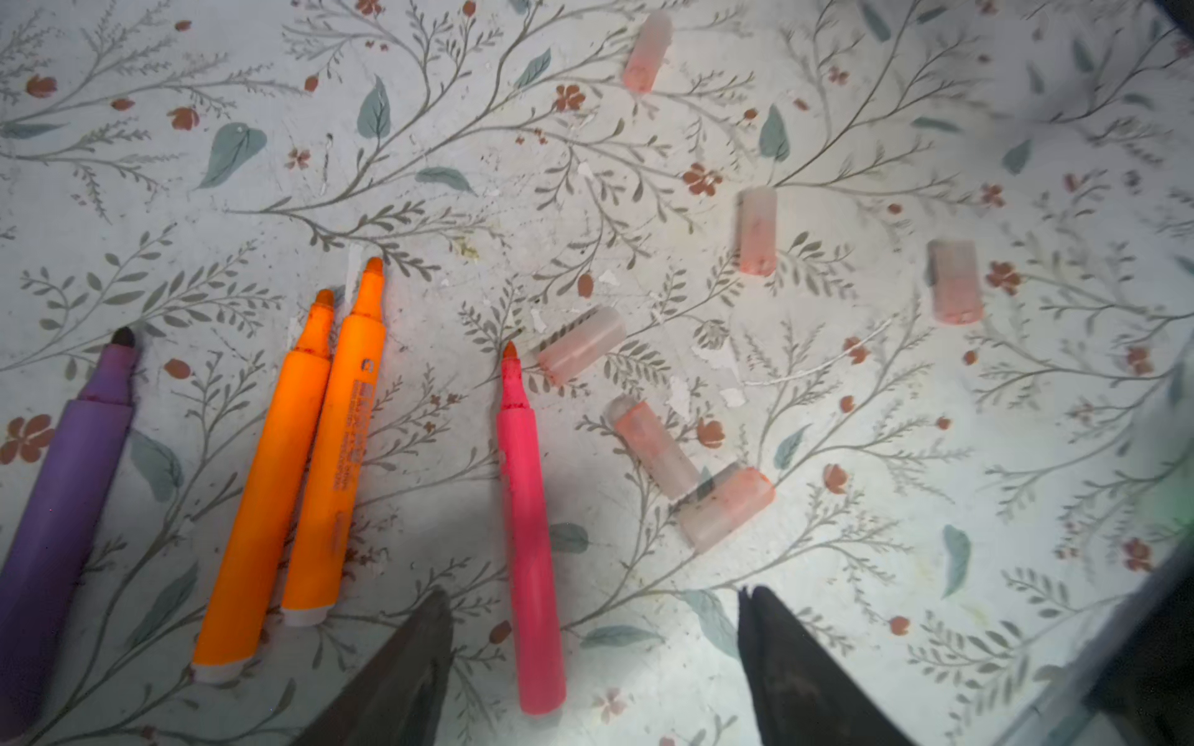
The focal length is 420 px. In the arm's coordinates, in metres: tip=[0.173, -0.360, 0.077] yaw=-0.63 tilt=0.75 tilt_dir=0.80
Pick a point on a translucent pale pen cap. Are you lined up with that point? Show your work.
Translucent pale pen cap: at (599, 335)
Spot straight below the gripper: (571, 569)
Error right in the picture: about 0.010 m
Error up in the picture: about 0.083 m
Picture right, in the arm's axes = (cos(yaw), sin(yaw)) = (cos(-0.63), sin(-0.63)) = (0.808, -0.589)
Picture up, in the arm's axes = (-sin(yaw), cos(yaw)) = (0.589, 0.808)
Move = error right * picture right + error up * picture up = 0.010 * (0.808, -0.589) + 0.083 * (0.589, 0.808) = (0.057, 0.061) m
Target = tip + move = (0.173, -0.360) + (0.057, 0.061) = (0.230, -0.299) m
Distance to move = sqrt(0.057^2 + 0.061^2) = 0.083 m
Lined up (within 0.02 m)? 0.083 >= 0.02, so no
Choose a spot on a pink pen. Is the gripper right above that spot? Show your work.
Pink pen: at (528, 545)
Spot straight below the gripper: (571, 569)
Error right in the picture: about -0.016 m
Error up in the picture: about 0.010 m
Picture right, in the arm's axes = (cos(yaw), sin(yaw)) = (cos(-0.63), sin(-0.63)) = (0.808, -0.589)
Picture up, in the arm's axes = (-sin(yaw), cos(yaw)) = (0.589, 0.808)
Move = error right * picture right + error up * picture up = -0.016 * (0.808, -0.589) + 0.010 * (0.589, 0.808) = (-0.007, 0.018) m
Target = tip + move = (0.173, -0.360) + (-0.007, 0.018) = (0.166, -0.342) m
Distance to move = sqrt((-0.007)^2 + 0.018^2) = 0.019 m
Lined up (within 0.02 m)? 0.019 < 0.02, so yes
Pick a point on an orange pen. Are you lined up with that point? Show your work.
Orange pen: at (325, 519)
Spot straight below the gripper: (571, 569)
Error right in the picture: about -0.082 m
Error up in the picture: about 0.018 m
Picture right, in the arm's axes = (cos(yaw), sin(yaw)) = (cos(-0.63), sin(-0.63)) = (0.808, -0.589)
Picture up, in the arm's axes = (-sin(yaw), cos(yaw)) = (0.589, 0.808)
Move = error right * picture right + error up * picture up = -0.082 * (0.808, -0.589) + 0.018 * (0.589, 0.808) = (-0.056, 0.063) m
Target = tip + move = (0.173, -0.360) + (-0.056, 0.063) = (0.117, -0.297) m
Distance to move = sqrt((-0.056)^2 + 0.063^2) = 0.084 m
Lined up (within 0.02 m)? 0.084 >= 0.02, so no
